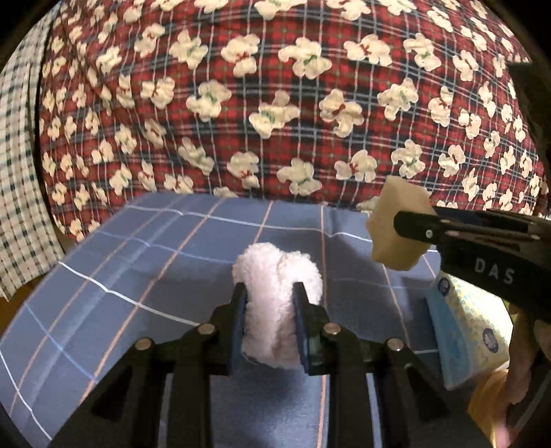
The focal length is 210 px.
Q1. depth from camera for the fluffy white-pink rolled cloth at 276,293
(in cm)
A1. 10.7 cm

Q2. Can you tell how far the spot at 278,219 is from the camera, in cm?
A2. 32.8 cm

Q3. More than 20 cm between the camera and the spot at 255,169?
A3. yes

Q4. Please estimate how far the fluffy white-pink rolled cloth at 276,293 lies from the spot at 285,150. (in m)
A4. 0.266 m

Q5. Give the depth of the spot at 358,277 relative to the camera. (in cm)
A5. 22.5 cm

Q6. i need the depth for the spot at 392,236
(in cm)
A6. 14.5 cm

